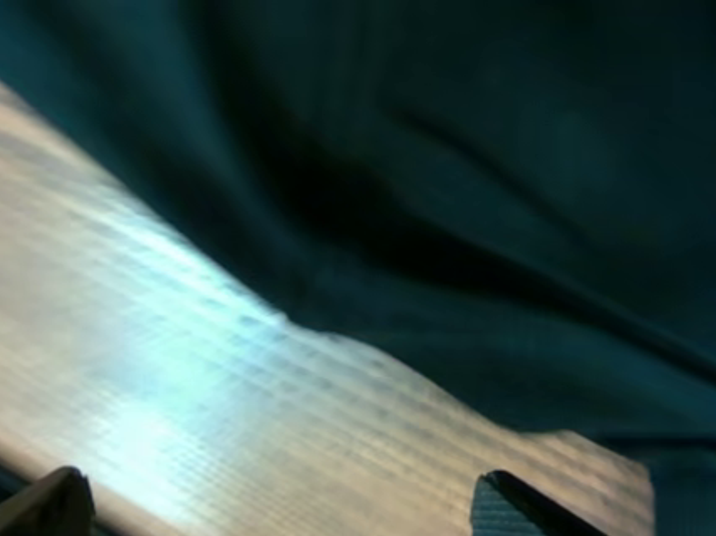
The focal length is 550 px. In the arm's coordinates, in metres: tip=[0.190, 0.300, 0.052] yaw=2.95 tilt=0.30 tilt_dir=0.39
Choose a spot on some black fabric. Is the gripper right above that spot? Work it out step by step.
Black fabric: at (498, 181)
Going straight down, the gripper lands at: (338, 307)
Offset right in the image ≈ 0.032 m
Offset up in the image ≈ 0.038 m
Image right, in the arm's axes = (cos(yaw), sin(yaw)) = (cos(2.95), sin(2.95)) = (-0.982, 0.190)
Image up, in the arm's axes = (-sin(yaw), cos(yaw)) = (-0.190, -0.982)
Move = offset right * image right + offset up * image up = 0.032 * (-0.982, 0.190) + 0.038 * (-0.190, -0.982) = (-0.039, -0.031) m
Goal = tip + move = (0.190, 0.300) + (-0.039, -0.031) = (0.151, 0.269) m
Distance to move = sqrt((-0.039)^2 + (-0.031)^2) = 0.050 m
Lined up (within 0.02 m)? 0.050 >= 0.02, so no
